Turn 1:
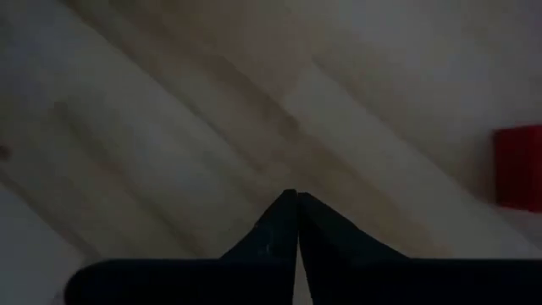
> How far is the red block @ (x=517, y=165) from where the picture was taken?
Roughly 10.6 cm
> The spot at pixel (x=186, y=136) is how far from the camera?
Roughly 11.5 cm
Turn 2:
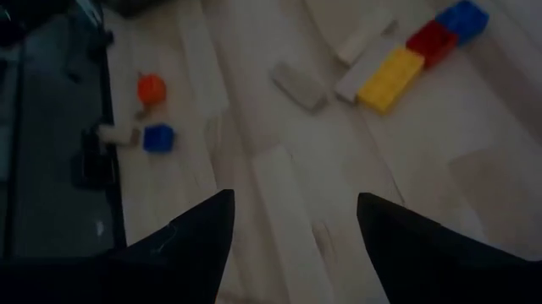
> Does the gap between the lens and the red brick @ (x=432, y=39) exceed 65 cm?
No
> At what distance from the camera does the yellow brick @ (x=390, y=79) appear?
Roughly 26.9 cm
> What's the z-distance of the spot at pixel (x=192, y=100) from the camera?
Roughly 37.9 cm
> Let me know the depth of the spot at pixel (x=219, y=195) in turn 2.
Roughly 10.0 cm
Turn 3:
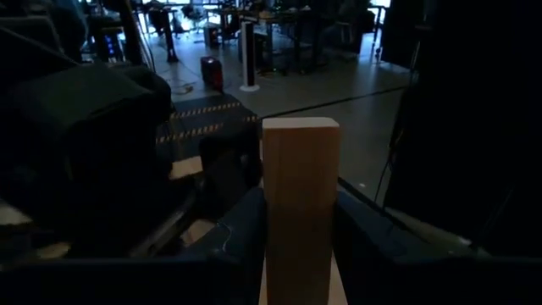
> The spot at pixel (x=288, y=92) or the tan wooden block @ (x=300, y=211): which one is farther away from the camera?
The spot at pixel (x=288, y=92)
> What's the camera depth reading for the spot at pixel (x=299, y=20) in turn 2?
Roughly 34.9 cm
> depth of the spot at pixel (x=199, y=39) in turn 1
Roughly 11.6 cm
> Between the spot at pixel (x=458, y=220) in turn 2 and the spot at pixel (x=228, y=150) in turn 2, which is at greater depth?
The spot at pixel (x=228, y=150) in turn 2
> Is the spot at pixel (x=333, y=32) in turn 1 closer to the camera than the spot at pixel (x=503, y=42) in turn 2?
Yes
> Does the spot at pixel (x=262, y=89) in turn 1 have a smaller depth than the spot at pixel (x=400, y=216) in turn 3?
Yes
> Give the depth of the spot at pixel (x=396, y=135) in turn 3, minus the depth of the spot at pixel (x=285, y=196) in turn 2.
213.2 cm
